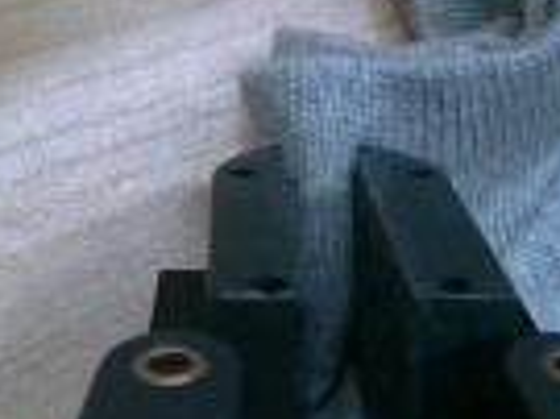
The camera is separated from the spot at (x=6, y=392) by 0.10m.
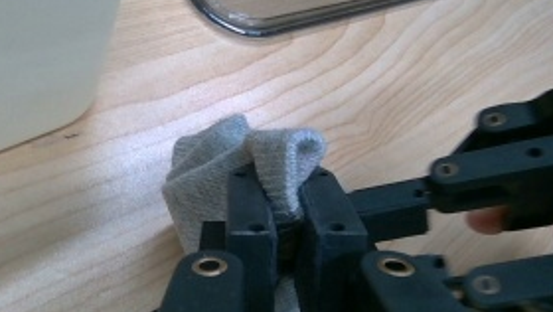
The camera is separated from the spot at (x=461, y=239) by 0.21m.
